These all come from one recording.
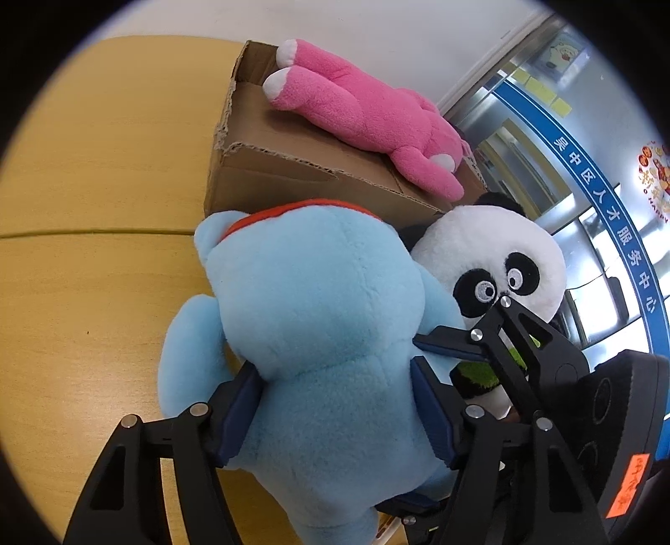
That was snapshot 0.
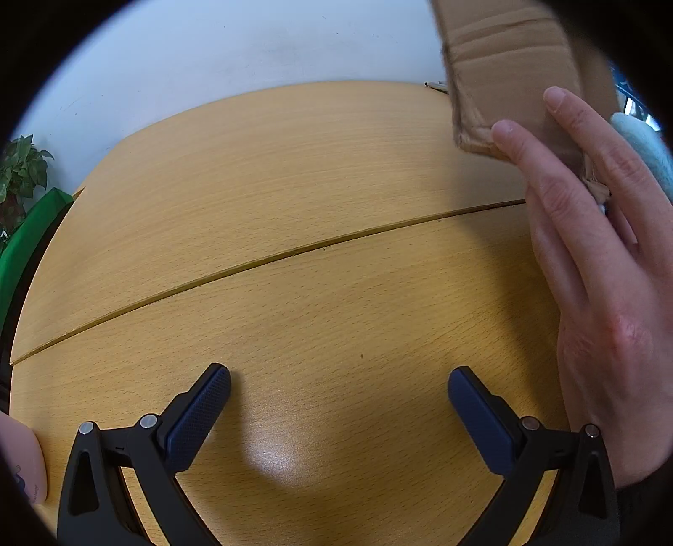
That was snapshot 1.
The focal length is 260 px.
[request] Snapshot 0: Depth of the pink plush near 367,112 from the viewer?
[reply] 28.6 centimetres.
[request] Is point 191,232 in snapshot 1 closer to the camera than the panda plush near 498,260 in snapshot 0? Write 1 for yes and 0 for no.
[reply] 0
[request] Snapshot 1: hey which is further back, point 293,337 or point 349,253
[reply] Point 349,253.
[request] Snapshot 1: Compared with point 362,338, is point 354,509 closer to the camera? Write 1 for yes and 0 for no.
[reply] 1
